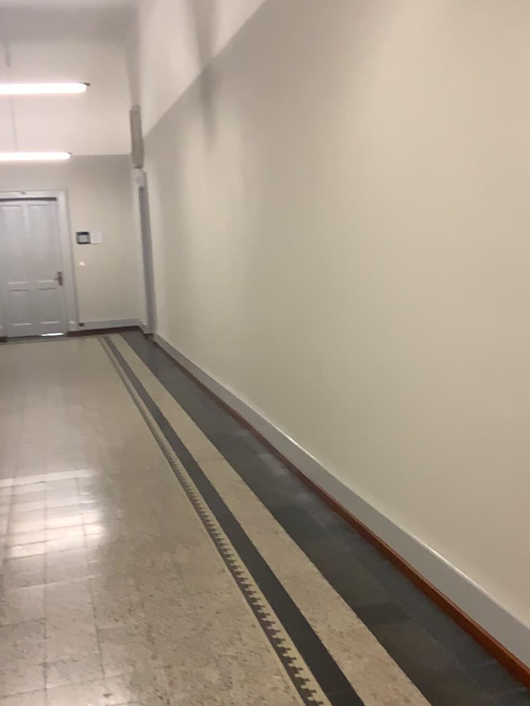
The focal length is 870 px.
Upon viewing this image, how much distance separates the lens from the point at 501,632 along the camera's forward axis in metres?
3.05

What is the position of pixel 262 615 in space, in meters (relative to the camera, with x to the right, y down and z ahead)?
(-0.01, 1.07, 3.56)

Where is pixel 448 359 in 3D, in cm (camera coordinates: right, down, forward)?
(71, 3, 337)

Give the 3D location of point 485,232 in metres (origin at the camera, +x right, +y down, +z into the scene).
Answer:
(0.77, -0.42, 3.01)

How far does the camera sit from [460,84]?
10.2 ft

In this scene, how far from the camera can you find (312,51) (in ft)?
15.7

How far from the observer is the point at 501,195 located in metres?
2.89

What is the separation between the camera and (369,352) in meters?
4.15

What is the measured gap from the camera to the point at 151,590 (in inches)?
152

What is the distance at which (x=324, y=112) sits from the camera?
4.61 meters

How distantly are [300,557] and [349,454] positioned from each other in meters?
0.67

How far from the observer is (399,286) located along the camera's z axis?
377 cm

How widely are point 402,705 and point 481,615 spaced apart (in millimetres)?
570

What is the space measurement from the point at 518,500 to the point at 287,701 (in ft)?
3.35

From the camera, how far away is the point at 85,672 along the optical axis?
3141 millimetres
